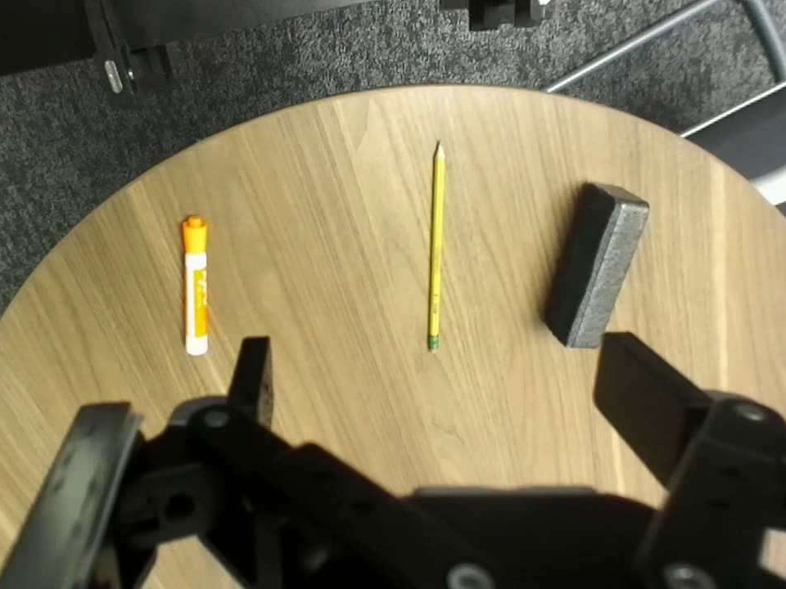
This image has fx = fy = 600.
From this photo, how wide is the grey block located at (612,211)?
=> 2.2 in.
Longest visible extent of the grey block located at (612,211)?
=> 5.2 in.
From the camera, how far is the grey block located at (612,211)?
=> 17.9 in.
